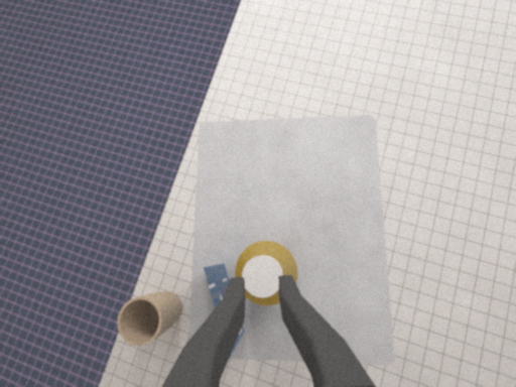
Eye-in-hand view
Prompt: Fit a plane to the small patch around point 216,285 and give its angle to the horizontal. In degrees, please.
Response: Roughly 90°.

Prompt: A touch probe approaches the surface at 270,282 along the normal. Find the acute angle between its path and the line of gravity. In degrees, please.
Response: Roughly 0°.

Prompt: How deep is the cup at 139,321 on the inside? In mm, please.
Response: Roughly 61 millimetres.

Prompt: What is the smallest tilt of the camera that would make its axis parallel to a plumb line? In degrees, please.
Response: Roughly 13°.

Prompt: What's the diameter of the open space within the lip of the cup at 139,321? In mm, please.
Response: Roughly 40 millimetres.

